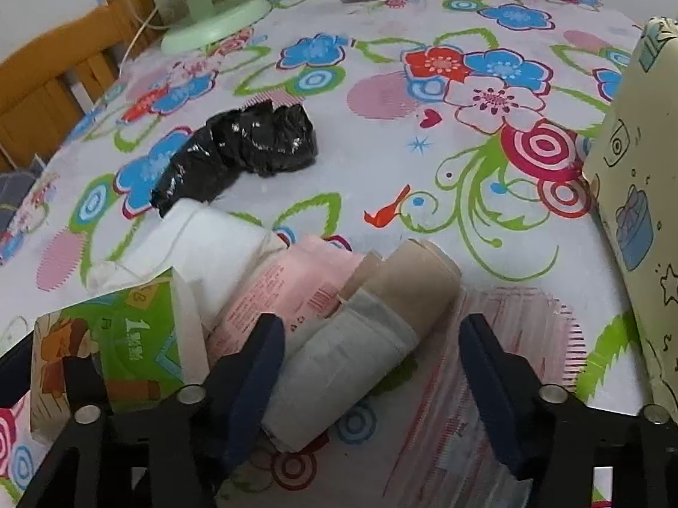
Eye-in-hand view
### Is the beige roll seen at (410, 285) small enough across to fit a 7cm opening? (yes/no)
yes

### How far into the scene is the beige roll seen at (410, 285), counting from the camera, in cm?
13.5cm

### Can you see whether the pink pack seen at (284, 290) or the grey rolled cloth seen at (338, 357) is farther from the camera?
the pink pack

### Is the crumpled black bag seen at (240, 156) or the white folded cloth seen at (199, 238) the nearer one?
the white folded cloth

